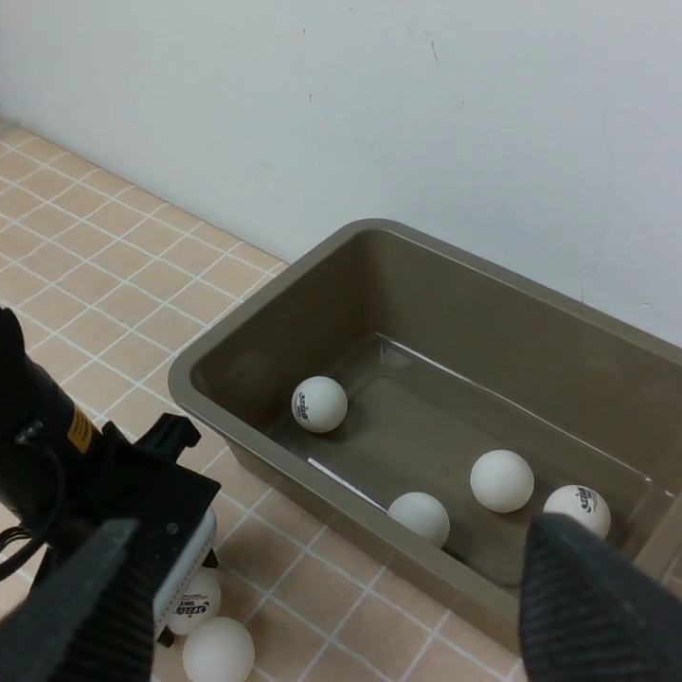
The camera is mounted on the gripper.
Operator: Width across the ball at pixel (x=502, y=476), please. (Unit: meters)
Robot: 0.039 m
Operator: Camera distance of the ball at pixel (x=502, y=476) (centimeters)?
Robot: 54.1 cm
